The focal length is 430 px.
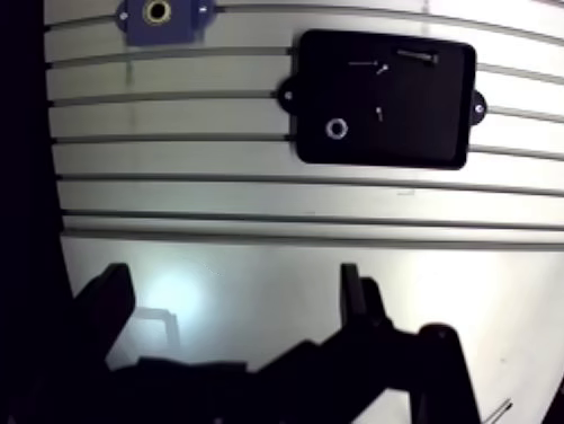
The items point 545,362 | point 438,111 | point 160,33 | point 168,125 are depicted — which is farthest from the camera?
point 545,362

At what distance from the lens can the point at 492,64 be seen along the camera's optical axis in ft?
1.46

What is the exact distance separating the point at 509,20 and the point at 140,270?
1.851ft

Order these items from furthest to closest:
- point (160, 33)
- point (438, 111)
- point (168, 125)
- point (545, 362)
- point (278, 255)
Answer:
1. point (545, 362)
2. point (278, 255)
3. point (168, 125)
4. point (438, 111)
5. point (160, 33)

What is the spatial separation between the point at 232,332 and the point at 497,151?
16.72 inches

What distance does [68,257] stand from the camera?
55.4 centimetres

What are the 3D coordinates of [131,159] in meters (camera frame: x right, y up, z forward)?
(-0.189, 0.066, 0.515)

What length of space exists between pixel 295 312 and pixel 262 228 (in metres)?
0.12

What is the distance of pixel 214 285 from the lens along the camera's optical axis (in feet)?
1.83

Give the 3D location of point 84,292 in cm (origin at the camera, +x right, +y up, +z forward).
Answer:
(-7.2, -2.9, 14.3)

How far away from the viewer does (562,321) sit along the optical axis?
1.801 feet

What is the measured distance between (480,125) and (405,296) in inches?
9.41

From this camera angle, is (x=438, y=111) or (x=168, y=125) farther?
(x=168, y=125)

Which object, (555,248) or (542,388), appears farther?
(542,388)

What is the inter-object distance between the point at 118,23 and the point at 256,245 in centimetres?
32.0

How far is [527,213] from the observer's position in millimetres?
507

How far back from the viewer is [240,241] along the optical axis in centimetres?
53.8

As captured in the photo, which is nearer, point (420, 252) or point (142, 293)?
point (420, 252)

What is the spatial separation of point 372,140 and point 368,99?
4.7 cm

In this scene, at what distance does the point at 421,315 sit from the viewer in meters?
0.56

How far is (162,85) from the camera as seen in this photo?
1.578ft

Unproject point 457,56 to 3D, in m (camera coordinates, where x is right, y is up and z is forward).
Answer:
(0.198, 0.179, 0.442)

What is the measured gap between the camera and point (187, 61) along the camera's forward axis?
0.47 metres
